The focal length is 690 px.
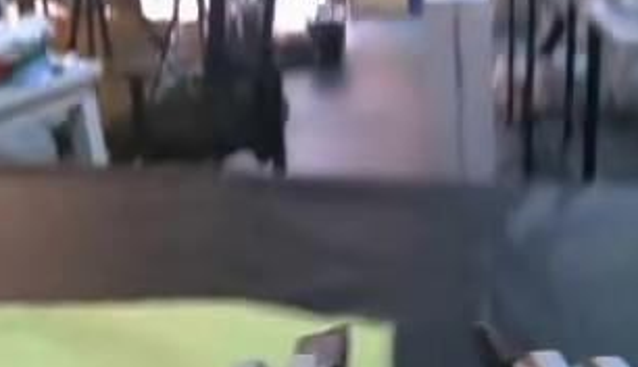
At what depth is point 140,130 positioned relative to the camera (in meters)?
1.99

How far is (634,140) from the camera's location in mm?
3043

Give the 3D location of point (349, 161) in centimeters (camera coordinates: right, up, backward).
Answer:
(14.5, 9.9, -312.3)

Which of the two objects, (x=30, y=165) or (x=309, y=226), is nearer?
(x=309, y=226)

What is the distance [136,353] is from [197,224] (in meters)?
0.23

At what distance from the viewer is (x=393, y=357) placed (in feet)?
1.18

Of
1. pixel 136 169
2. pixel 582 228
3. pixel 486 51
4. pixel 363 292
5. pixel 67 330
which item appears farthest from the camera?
pixel 486 51

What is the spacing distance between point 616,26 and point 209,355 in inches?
47.61

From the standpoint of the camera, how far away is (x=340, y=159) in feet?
10.38

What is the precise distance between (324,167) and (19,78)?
1.98 metres

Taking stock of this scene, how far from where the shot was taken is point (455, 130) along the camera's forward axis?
3.935ft

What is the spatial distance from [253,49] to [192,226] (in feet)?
5.30

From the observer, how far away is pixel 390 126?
142.53 inches

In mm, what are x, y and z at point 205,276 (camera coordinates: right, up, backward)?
(-74, -61, -465)

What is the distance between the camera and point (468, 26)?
3.753 ft

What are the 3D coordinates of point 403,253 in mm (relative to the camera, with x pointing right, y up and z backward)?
(59, -48, -469)

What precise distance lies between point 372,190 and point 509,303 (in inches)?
8.00

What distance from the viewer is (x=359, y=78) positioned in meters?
4.78

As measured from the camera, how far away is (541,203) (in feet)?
1.74

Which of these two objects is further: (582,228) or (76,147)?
(76,147)

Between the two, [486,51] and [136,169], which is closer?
[136,169]

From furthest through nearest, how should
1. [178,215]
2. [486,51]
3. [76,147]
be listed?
1. [76,147]
2. [486,51]
3. [178,215]

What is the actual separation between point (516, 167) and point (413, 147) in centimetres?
53.7
